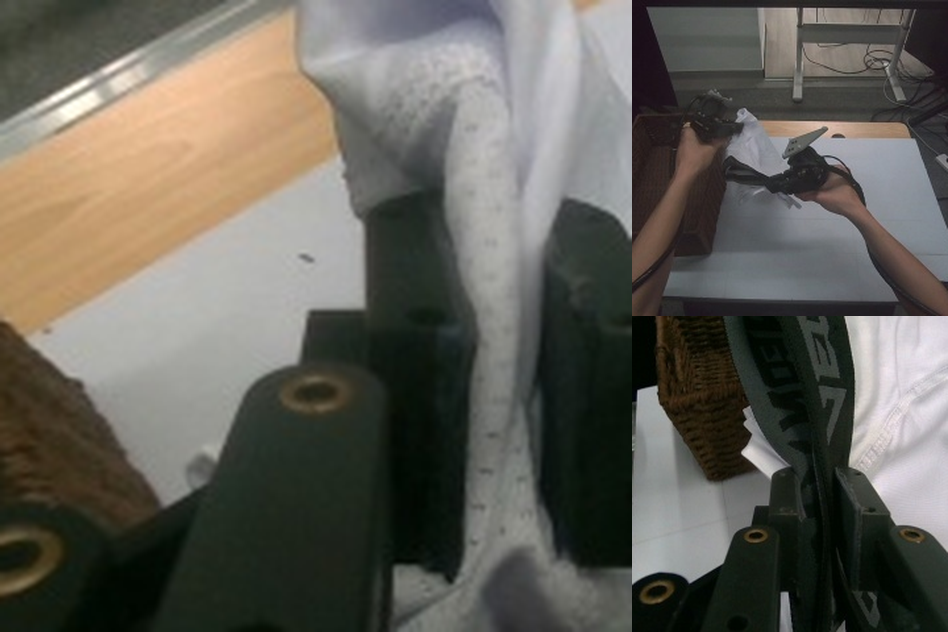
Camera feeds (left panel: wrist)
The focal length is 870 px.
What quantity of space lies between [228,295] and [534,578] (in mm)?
252

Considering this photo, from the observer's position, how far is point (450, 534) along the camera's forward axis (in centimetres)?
8.6

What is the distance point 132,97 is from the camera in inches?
16.14

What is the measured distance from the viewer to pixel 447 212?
99 mm

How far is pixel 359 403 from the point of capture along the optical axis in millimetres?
77

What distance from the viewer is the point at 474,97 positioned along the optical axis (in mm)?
99

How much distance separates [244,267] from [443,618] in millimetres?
258

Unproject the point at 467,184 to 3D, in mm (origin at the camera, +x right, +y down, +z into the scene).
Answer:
(17, -15, 96)

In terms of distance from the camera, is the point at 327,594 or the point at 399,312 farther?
the point at 399,312

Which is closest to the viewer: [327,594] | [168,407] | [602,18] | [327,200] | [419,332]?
[327,594]

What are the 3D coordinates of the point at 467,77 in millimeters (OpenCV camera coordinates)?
(18, -28, 101)

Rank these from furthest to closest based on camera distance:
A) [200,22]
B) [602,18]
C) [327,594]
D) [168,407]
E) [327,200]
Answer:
[200,22] > [602,18] > [327,200] > [168,407] > [327,594]

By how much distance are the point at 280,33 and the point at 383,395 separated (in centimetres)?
36.9

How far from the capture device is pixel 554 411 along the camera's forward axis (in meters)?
0.089

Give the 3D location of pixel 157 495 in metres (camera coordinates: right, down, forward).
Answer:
(-0.052, 0.060, 0.297)

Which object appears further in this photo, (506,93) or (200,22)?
(200,22)

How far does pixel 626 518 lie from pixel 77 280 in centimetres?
31.3

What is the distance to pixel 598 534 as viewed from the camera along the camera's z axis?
8.5 cm

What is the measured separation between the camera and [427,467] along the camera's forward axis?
0.085 m

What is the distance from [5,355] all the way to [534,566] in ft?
0.555

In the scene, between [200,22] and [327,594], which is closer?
[327,594]

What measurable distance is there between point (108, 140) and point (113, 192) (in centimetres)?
2.8

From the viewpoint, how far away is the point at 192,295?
0.334 m
